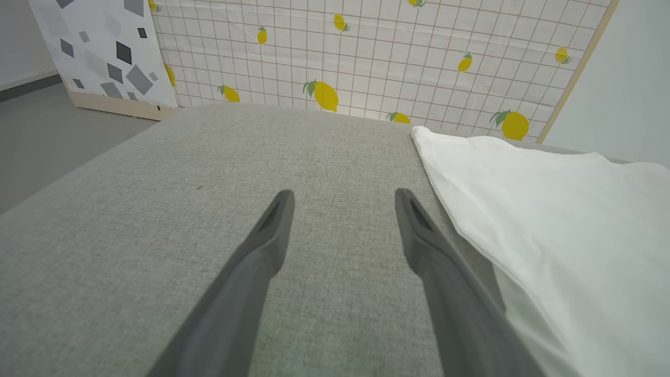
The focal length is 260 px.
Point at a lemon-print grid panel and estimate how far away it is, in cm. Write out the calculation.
Location: (366, 53)
Edges: (172, 70), (582, 70)
Size in the image = 582 - 172 = 410 px
Physical size ≈ 126.1 cm
Depth = focal length × physical size / size in the image = 260 × 126.1 / 410 = 80.0 cm
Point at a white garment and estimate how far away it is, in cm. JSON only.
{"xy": [549, 220], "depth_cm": 18.3}
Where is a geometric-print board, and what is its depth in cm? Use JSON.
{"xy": [100, 47], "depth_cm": 89.1}
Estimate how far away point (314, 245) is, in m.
0.16
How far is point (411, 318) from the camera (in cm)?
12.6
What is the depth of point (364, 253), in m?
0.16
